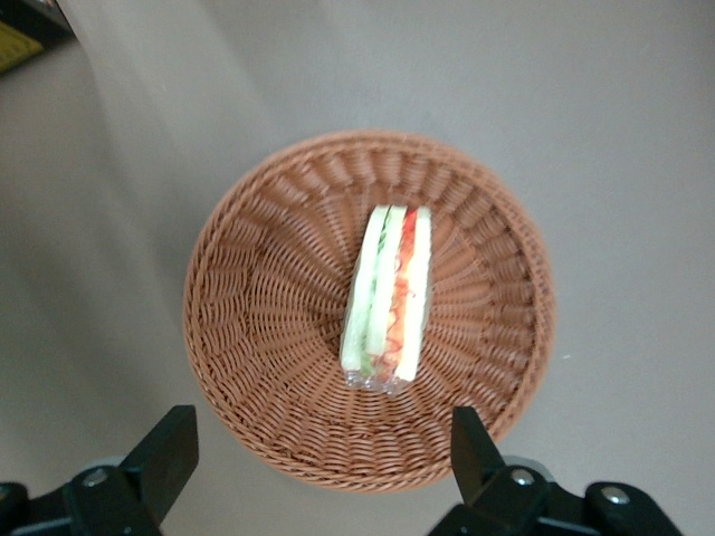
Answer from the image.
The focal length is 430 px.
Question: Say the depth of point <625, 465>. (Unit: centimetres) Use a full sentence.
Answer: The camera is separated from point <625, 465> by 42cm.

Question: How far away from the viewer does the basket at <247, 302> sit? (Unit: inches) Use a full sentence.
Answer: The basket at <247, 302> is at a depth of 15in.

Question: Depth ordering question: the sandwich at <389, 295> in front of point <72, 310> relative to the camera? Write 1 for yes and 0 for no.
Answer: 1

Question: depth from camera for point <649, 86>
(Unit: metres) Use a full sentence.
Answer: In camera coordinates, point <649, 86> has a depth of 0.37m.

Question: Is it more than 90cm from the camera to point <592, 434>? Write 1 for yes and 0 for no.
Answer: 0

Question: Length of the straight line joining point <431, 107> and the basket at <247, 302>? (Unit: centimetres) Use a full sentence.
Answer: The straight-line distance between point <431, 107> and the basket at <247, 302> is 23cm.

